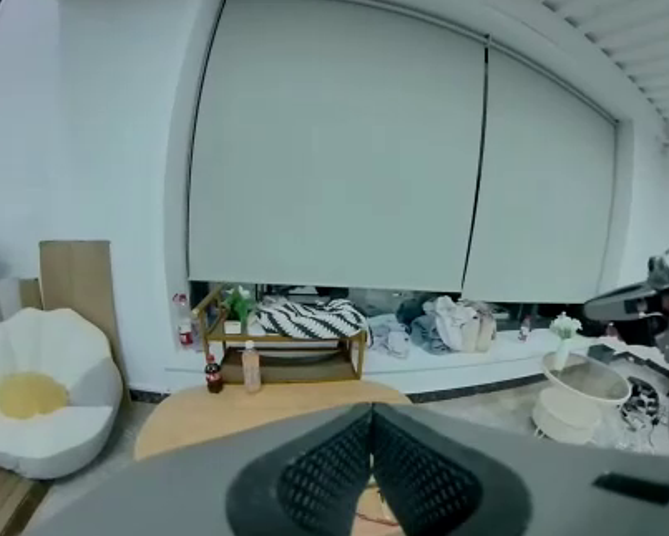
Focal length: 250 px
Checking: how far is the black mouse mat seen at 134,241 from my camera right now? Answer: Not in view
Find any table. Give the pixel, then the depth in feet. Answer: 200,417, 2.6 feet
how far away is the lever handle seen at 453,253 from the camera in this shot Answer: Not in view
